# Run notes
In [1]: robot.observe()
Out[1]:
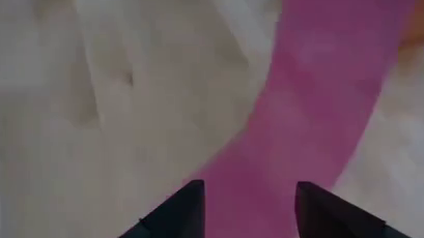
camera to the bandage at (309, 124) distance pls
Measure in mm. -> 354 mm
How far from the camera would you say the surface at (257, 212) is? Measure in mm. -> 287 mm
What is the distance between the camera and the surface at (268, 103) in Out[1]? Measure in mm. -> 363 mm
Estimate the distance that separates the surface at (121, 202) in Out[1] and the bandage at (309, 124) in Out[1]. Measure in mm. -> 204 mm
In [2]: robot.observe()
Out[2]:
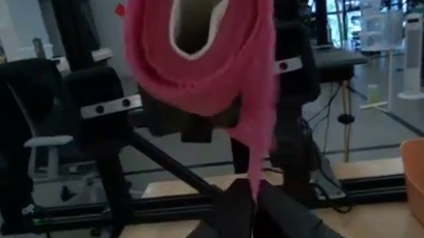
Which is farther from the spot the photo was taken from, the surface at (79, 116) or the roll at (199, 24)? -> The surface at (79, 116)
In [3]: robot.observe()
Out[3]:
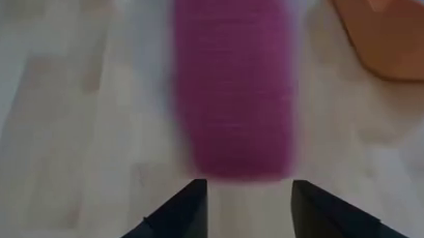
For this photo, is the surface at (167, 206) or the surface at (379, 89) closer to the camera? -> The surface at (167, 206)
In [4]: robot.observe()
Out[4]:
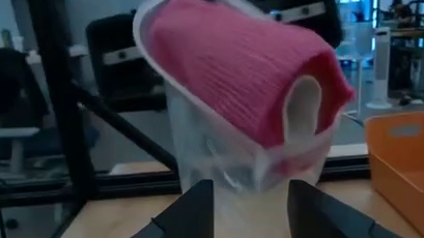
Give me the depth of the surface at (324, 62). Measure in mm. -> 111 mm
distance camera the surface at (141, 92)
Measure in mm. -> 257 mm
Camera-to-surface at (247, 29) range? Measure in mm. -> 123 mm
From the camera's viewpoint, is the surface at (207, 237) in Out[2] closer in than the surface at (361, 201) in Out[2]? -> Yep
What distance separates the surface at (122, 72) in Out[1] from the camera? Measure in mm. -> 357 mm
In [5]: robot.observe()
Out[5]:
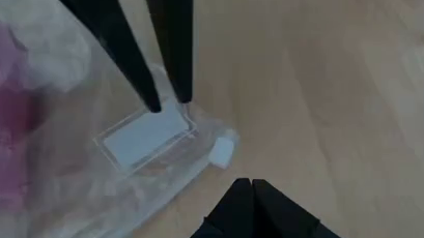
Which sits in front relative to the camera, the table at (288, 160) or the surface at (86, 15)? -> The surface at (86, 15)
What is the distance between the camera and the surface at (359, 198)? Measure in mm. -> 172 mm
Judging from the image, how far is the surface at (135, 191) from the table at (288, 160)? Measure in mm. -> 87 mm
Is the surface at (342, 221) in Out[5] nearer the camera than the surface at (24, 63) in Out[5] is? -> Yep
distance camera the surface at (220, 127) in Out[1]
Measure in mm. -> 335 mm
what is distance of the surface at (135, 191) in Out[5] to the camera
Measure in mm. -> 185 mm
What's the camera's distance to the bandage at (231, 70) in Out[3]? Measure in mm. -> 94 mm
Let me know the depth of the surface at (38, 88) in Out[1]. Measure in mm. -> 330 mm
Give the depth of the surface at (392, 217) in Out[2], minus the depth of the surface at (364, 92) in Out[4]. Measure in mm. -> -3316 mm
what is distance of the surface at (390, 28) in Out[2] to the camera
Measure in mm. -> 3516 mm
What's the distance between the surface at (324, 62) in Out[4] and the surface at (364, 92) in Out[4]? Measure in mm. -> 4166 mm
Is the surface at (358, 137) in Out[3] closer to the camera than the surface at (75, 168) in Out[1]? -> Nope
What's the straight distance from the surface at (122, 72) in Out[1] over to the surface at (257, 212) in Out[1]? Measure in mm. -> 199 mm
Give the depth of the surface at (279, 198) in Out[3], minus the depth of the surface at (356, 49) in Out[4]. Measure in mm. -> -3351 mm
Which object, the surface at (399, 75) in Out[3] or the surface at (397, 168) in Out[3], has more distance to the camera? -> The surface at (399, 75) in Out[3]
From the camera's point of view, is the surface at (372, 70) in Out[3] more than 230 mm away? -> Yep
